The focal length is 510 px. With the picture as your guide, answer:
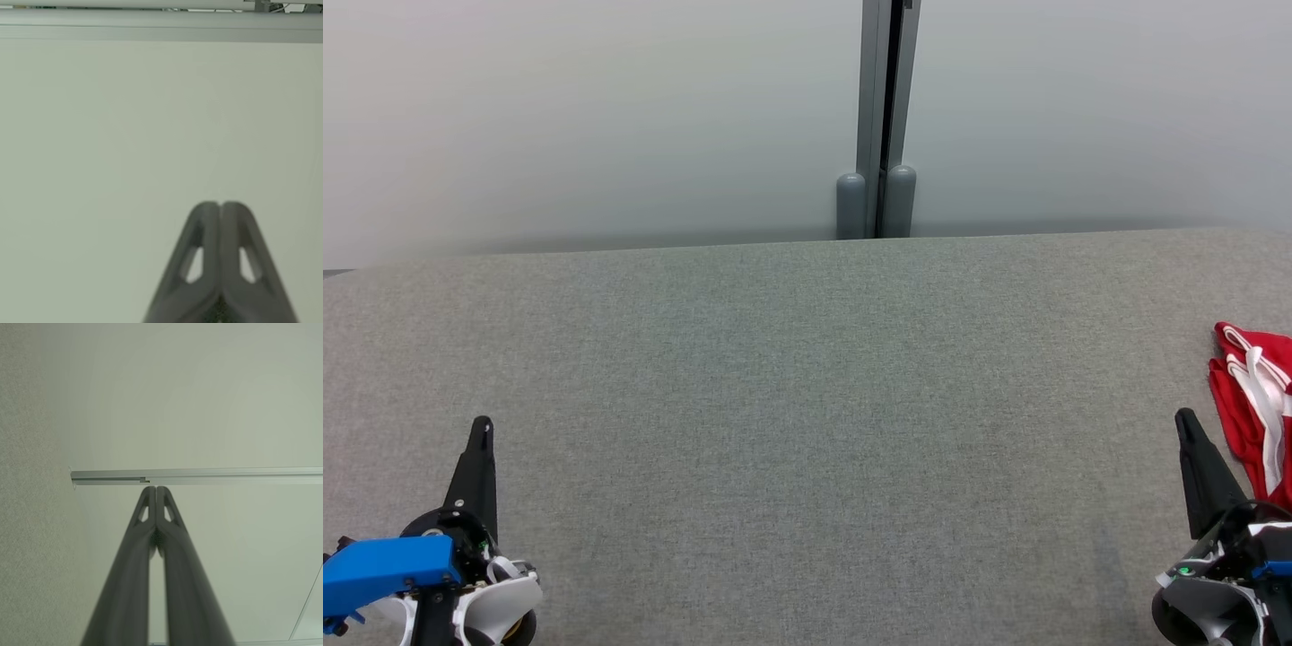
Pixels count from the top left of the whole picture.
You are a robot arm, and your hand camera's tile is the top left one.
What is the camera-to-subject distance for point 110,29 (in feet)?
2.313

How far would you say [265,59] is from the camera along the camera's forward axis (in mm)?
701

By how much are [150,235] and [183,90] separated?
278 mm

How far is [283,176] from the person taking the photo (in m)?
0.790

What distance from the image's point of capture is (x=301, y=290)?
89.8 centimetres

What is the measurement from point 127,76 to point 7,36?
167 millimetres

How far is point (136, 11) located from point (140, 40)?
38mm

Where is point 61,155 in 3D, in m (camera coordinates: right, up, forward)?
(-0.155, 0.009, 0.824)

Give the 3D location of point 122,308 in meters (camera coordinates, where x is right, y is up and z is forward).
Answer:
(-0.072, -0.278, 0.964)

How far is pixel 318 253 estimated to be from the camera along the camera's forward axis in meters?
0.859

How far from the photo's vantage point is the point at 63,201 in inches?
34.19

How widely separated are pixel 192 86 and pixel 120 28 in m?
0.126

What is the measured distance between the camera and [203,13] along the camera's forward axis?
693 mm

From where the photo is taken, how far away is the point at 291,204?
815 mm
